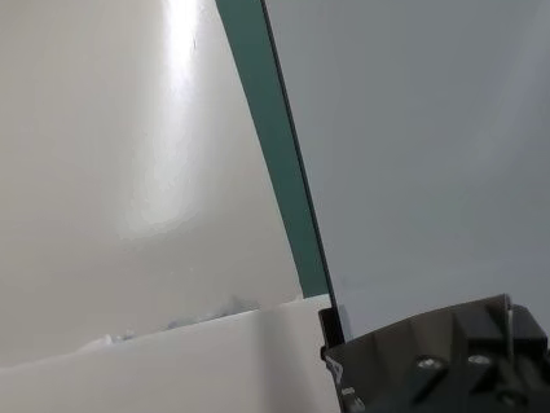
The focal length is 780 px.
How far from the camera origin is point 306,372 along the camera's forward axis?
1.068 m

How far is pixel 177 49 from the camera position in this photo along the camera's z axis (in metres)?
1.476

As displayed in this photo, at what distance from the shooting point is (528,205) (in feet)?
1.502

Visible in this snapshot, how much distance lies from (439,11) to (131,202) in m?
0.914

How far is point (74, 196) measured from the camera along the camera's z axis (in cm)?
134.4

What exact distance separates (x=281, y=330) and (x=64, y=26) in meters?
0.751

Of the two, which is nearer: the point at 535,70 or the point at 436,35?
the point at 535,70

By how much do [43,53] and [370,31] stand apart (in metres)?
0.956

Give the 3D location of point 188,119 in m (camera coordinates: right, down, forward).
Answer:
(-0.157, -0.157, 1.422)

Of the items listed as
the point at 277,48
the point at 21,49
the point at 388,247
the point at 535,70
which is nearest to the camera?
the point at 535,70

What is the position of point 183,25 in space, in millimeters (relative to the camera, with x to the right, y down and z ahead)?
(-175, -345, 1497)

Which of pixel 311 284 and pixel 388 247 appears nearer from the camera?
pixel 388 247

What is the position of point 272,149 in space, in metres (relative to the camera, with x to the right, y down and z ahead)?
(-0.005, -0.103, 1.407)

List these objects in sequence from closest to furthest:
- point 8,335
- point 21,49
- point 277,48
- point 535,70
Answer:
1. point 535,70
2. point 277,48
3. point 8,335
4. point 21,49

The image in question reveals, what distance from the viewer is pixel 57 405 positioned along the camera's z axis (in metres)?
1.016

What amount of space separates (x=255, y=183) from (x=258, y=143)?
79 mm

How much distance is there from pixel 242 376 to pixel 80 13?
79.5 cm

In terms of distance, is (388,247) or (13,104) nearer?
(388,247)

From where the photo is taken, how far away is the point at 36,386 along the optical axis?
1.023 meters

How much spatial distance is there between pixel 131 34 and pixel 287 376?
748 millimetres

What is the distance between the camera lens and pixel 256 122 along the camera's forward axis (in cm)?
143.0

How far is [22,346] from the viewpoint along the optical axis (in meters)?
1.242

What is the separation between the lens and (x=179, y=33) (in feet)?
4.888
